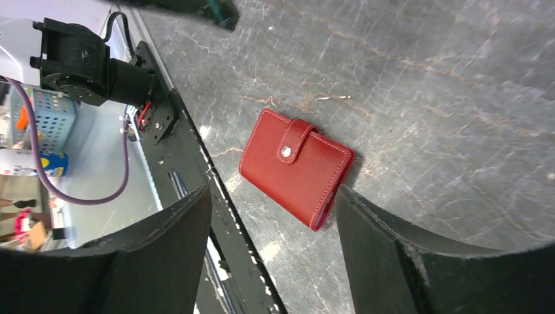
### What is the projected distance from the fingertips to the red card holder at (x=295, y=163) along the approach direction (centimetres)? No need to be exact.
7 cm

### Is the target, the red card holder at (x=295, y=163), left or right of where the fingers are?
Right

